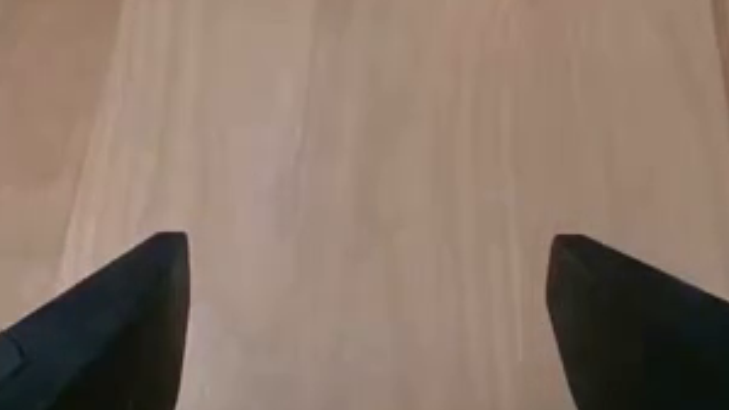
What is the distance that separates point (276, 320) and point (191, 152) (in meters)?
0.04

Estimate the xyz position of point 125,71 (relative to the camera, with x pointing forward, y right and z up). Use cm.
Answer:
(17.5, -5.5, 3.0)

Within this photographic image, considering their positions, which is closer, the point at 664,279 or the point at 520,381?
the point at 664,279

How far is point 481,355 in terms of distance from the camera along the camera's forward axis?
6.17 inches

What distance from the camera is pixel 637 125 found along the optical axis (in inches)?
7.01

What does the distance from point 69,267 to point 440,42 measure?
9.6 cm

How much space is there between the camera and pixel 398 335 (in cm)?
15.7

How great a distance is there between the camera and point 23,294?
15.4cm

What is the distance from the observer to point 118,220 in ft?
0.53

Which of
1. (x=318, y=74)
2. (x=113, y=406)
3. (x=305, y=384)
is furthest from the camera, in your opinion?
(x=318, y=74)

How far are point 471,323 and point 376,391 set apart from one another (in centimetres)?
2.3

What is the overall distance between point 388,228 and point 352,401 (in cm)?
3.6

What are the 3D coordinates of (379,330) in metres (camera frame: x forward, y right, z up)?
(0.157, 0.002, -0.024)

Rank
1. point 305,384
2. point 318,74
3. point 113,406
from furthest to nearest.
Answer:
point 318,74, point 305,384, point 113,406

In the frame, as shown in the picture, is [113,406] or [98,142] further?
[98,142]

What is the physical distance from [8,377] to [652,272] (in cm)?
7.0

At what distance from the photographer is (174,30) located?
180 mm

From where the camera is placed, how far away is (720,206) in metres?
0.17

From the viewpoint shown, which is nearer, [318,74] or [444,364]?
[444,364]

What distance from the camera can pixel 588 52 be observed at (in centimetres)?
18.4

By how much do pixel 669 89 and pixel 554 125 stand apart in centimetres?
2.9

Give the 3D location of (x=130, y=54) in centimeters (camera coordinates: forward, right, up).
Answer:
(17.6, -5.4, 3.5)

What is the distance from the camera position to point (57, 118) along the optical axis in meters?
0.17
